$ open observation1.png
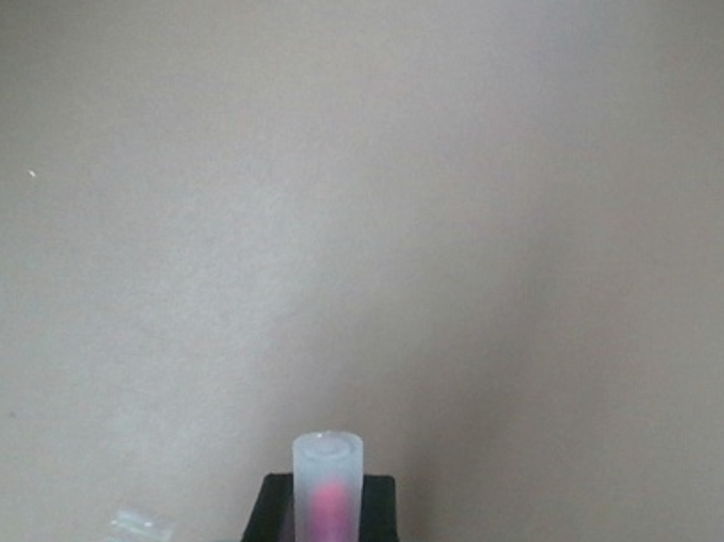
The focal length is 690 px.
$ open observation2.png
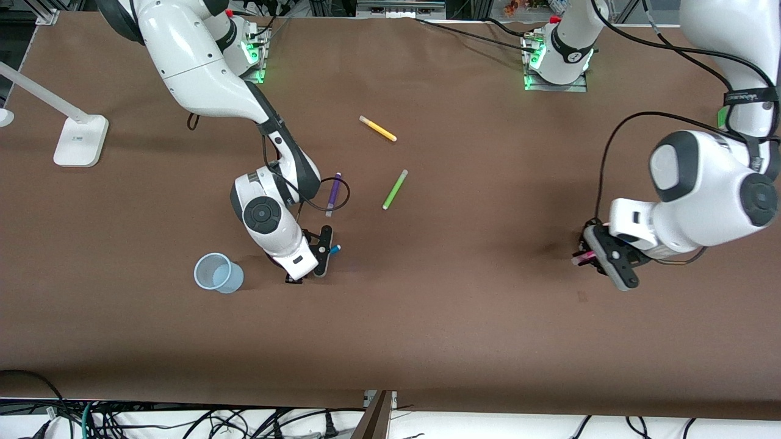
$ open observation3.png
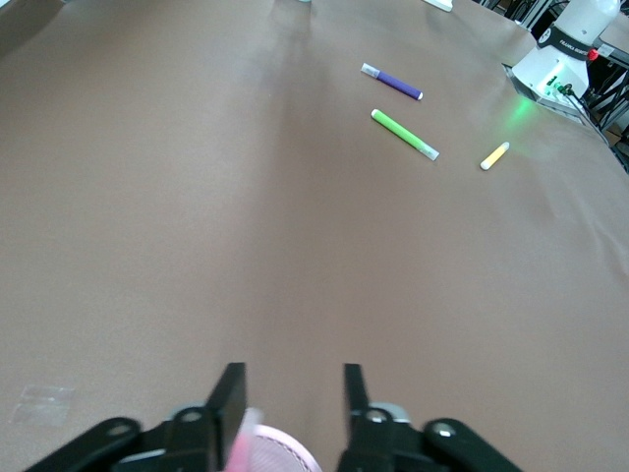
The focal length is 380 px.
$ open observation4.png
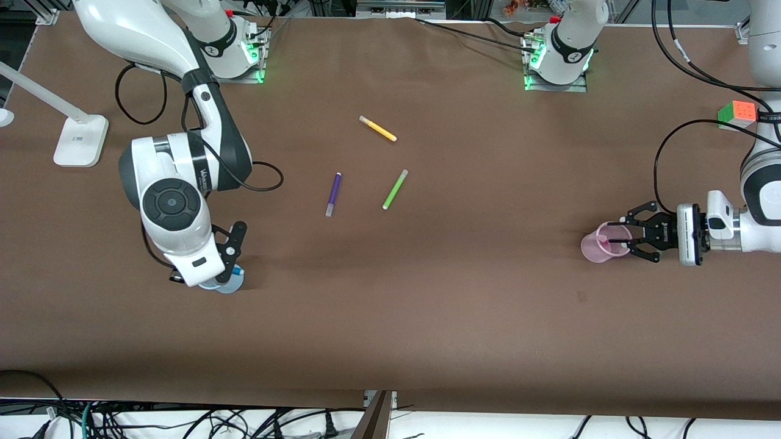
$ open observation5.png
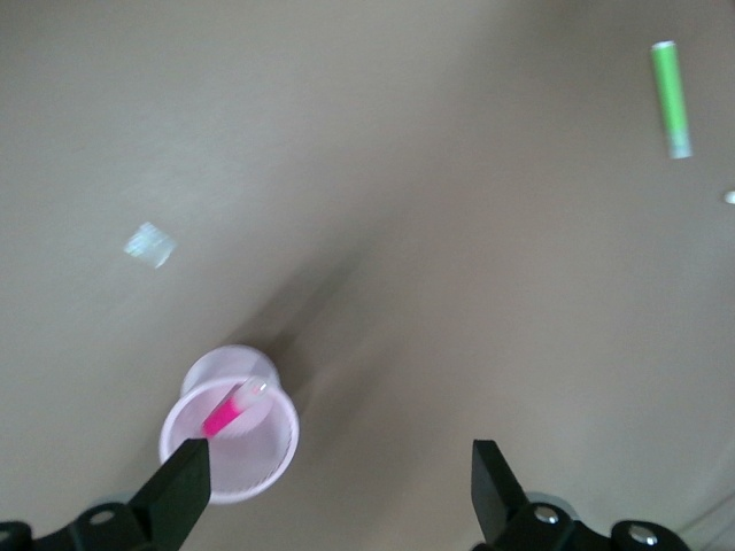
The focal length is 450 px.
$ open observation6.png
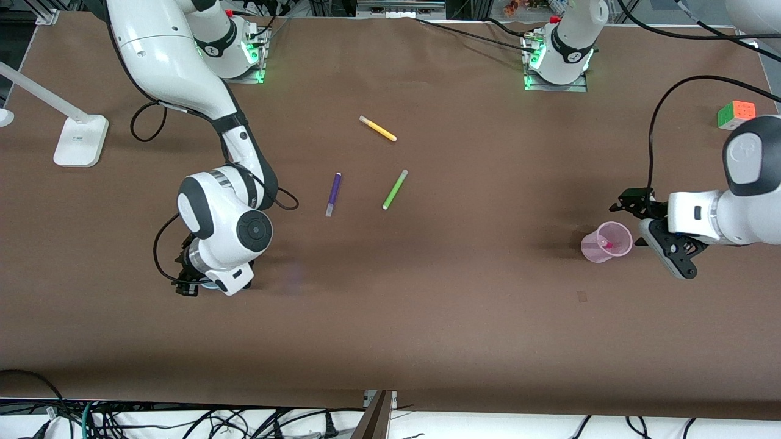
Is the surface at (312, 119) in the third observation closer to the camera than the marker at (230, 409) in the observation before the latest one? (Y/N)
N
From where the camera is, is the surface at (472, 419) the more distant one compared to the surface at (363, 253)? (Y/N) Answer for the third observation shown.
N
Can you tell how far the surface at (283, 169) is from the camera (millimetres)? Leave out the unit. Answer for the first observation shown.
371
